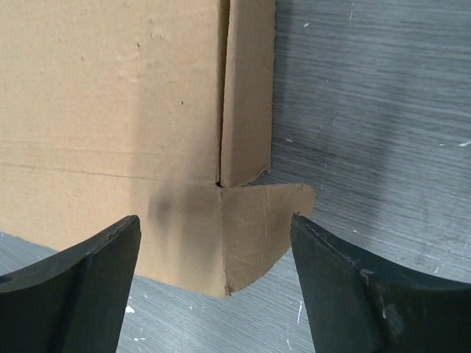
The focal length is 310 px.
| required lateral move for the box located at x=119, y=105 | Left |
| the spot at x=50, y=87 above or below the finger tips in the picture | Above |
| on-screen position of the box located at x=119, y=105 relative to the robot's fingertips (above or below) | Above |
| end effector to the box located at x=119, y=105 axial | 4.8 centimeters |
